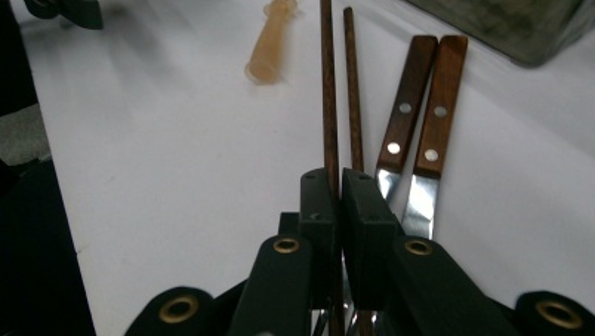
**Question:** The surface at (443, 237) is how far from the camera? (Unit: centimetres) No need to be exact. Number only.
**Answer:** 14

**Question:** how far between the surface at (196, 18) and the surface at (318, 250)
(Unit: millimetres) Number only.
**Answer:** 268

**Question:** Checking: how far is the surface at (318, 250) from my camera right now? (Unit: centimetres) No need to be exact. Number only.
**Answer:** 8

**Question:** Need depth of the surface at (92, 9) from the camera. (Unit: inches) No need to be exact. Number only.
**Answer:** 8

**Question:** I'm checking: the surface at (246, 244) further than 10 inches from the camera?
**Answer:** no

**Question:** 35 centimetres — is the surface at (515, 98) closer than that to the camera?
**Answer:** yes

